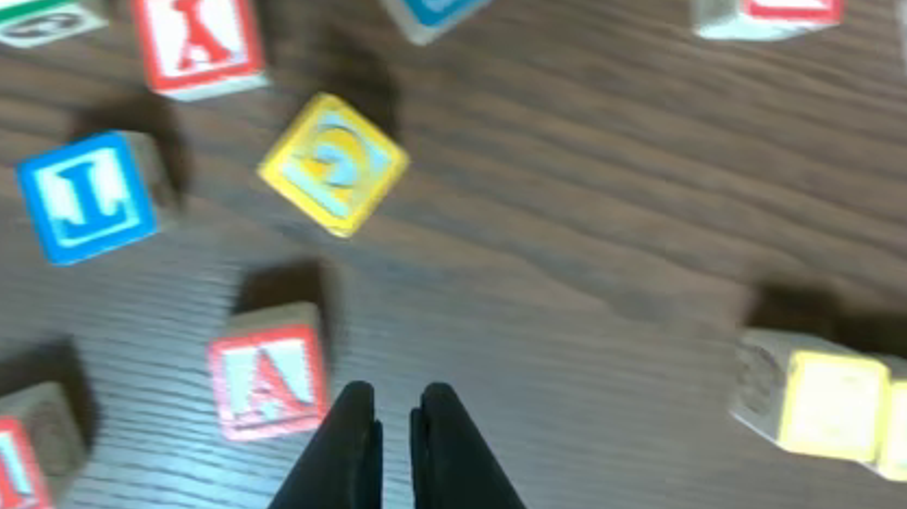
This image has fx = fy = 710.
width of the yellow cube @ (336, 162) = 0.032m
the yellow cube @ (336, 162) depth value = 0.197m
